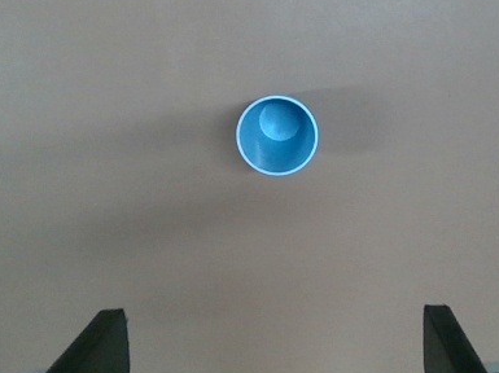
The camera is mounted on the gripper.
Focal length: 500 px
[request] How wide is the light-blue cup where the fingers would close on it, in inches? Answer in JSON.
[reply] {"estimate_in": 3.5}
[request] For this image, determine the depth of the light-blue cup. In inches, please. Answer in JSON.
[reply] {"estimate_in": 22.7}
